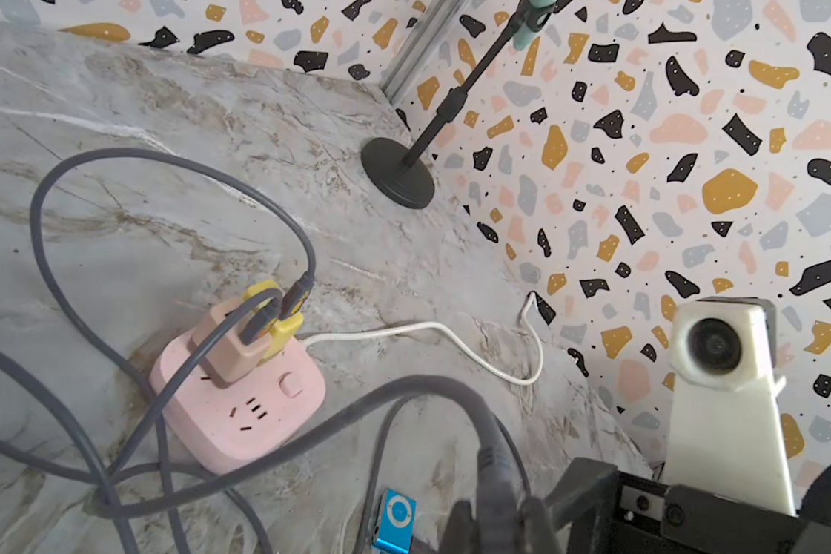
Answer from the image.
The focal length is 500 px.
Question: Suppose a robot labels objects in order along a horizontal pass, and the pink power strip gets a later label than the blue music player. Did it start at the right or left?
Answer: Right.

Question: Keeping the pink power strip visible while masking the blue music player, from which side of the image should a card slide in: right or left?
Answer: Right.

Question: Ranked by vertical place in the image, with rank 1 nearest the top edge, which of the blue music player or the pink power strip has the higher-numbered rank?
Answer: The blue music player.

